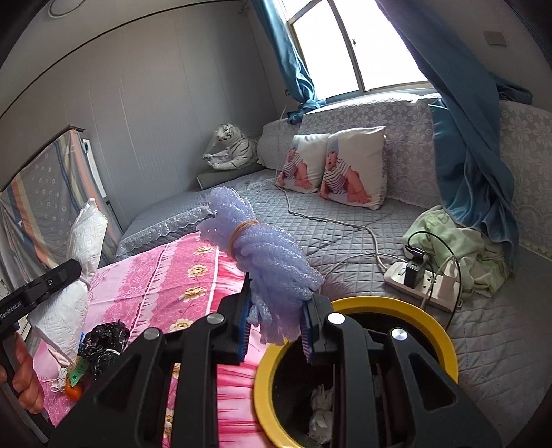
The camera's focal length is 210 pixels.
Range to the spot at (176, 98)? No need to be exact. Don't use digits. Six feet
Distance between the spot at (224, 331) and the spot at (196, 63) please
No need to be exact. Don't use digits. Nine feet
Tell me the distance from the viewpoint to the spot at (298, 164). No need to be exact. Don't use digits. Four feet
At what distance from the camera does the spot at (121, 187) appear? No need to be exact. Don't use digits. Six feet
